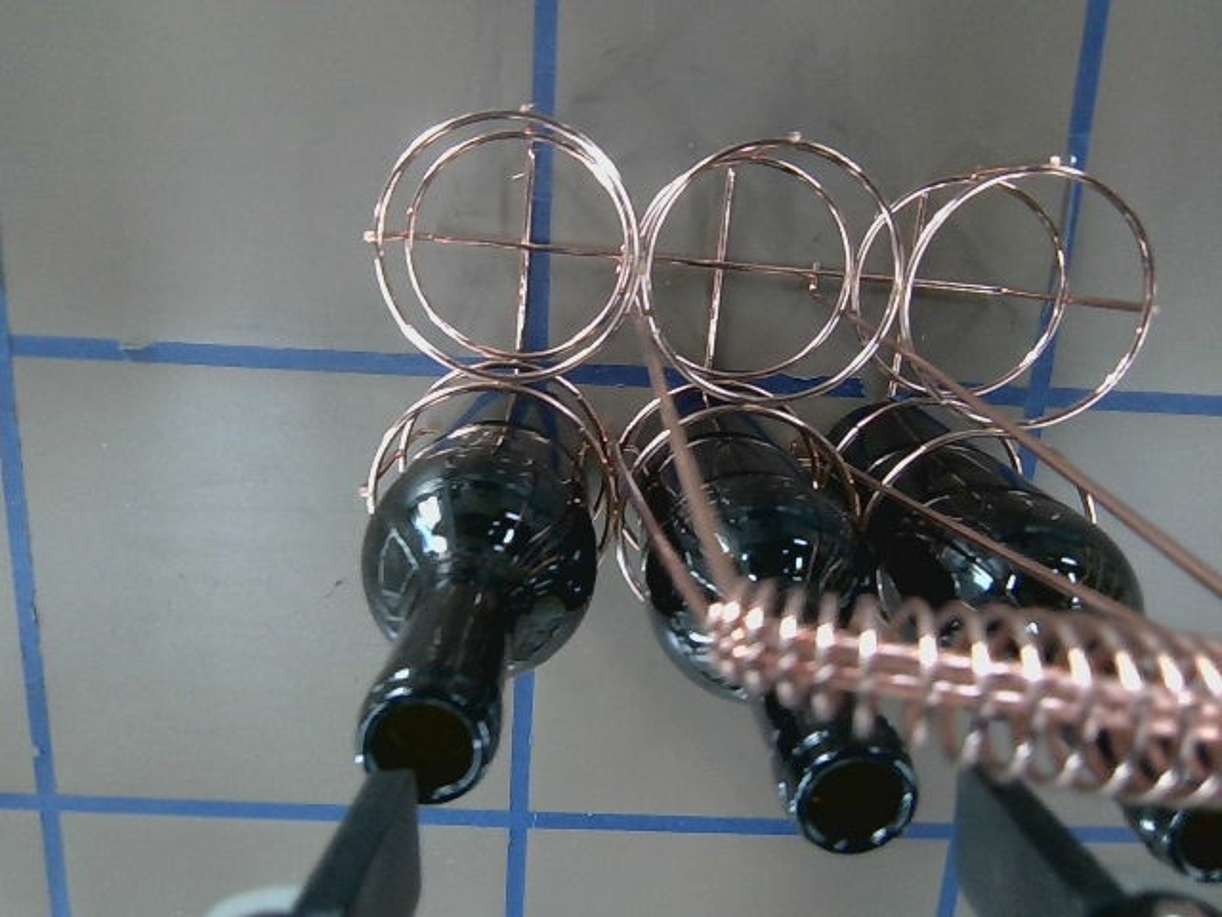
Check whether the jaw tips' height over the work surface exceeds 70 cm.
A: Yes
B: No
B
